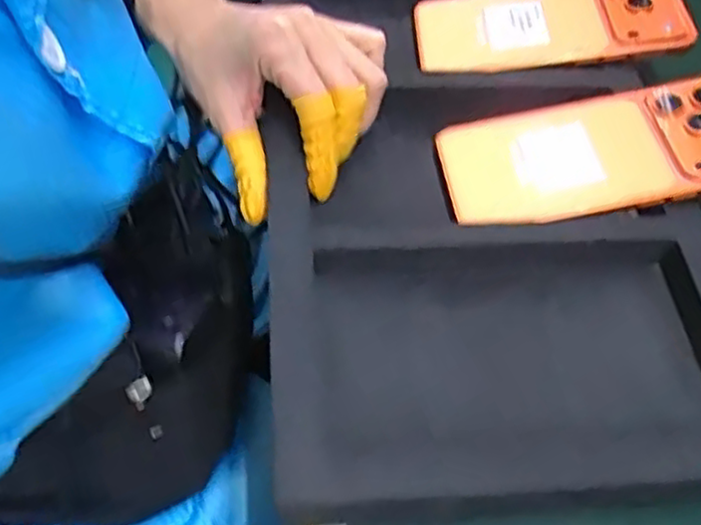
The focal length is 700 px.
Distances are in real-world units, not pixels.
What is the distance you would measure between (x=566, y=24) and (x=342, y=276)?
222 millimetres

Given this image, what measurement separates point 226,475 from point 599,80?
1.106 feet

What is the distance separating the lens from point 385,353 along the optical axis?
32.1 centimetres

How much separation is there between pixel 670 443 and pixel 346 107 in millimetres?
219

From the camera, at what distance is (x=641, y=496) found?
277mm

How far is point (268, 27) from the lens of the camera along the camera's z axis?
1.126 ft

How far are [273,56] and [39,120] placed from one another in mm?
120

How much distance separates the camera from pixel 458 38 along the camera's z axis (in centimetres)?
44.4

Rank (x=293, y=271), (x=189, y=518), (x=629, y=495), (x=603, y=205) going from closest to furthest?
(x=629, y=495), (x=293, y=271), (x=603, y=205), (x=189, y=518)

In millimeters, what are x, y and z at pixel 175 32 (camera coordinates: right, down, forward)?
(-90, -119, 377)

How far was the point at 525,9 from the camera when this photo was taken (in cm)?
43.9

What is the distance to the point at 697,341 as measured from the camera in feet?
1.071

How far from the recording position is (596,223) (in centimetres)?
35.5

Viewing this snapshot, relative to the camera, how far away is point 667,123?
14.58 inches

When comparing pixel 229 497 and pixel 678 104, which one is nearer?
pixel 678 104

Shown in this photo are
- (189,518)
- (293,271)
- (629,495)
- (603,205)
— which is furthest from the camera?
(189,518)

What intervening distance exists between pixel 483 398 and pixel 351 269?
0.086 m

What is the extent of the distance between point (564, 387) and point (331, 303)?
0.116 metres

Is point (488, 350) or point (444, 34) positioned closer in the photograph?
point (488, 350)

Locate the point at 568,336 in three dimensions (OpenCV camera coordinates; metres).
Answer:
(0.106, 0.036, 0.333)

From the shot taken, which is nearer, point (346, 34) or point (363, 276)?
point (363, 276)

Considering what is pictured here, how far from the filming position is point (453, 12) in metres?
0.454

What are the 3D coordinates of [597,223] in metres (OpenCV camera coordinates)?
(0.127, -0.020, 0.355)
